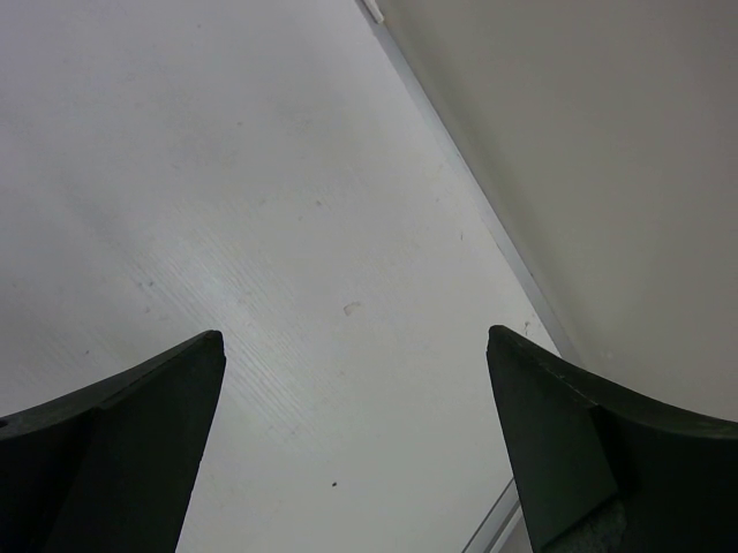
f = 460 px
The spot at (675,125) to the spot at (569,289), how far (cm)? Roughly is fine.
22 centimeters
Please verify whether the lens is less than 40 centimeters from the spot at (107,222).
Yes
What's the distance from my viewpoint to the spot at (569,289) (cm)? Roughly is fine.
51 centimeters
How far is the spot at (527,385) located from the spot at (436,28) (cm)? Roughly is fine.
41 centimeters
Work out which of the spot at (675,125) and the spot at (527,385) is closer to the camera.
The spot at (527,385)
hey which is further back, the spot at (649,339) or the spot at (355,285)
The spot at (649,339)
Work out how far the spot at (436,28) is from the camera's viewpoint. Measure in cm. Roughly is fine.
42 centimeters
